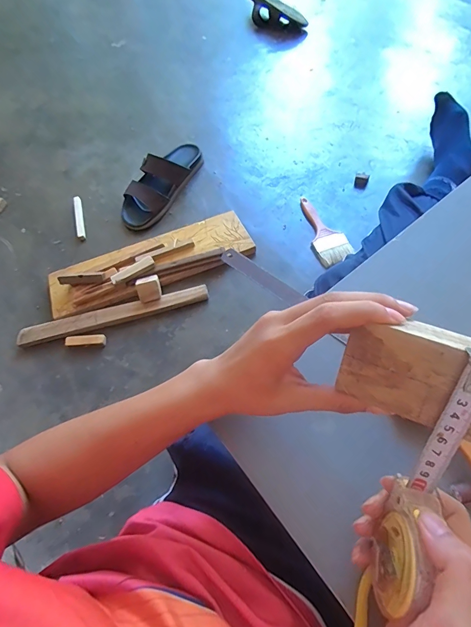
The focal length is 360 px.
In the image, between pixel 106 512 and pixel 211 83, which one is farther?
pixel 211 83

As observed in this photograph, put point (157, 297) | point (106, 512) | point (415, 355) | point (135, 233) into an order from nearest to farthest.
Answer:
point (415, 355) → point (106, 512) → point (157, 297) → point (135, 233)

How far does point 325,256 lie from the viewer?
0.716 metres

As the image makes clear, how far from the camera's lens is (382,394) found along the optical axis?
24.4 centimetres

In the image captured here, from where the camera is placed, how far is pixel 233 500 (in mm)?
396

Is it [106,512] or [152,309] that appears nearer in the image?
[106,512]

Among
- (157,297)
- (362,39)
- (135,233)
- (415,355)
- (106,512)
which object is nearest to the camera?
(415,355)

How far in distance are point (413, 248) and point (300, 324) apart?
0.261 metres

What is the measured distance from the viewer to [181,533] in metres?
0.366

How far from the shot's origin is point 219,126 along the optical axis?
990mm

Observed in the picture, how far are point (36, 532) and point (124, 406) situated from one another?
35.3 cm

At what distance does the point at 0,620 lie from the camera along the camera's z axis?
0.211 metres

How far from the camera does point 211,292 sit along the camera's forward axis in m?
0.702

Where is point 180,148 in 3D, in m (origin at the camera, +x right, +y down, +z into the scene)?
(-0.136, -0.409, 0.885)

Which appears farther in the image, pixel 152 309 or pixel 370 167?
pixel 370 167

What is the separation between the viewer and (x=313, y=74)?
1.082 metres

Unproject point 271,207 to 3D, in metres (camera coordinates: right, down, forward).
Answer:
(0.080, -0.236, 0.796)

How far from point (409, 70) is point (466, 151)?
1.735ft

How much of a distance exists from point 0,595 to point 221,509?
222 mm

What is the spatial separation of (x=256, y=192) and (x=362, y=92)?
1.724 ft

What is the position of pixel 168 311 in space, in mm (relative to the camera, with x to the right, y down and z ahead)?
(-125, -5, 683)

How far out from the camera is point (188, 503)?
41.5 centimetres

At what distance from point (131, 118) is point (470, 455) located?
108.5cm
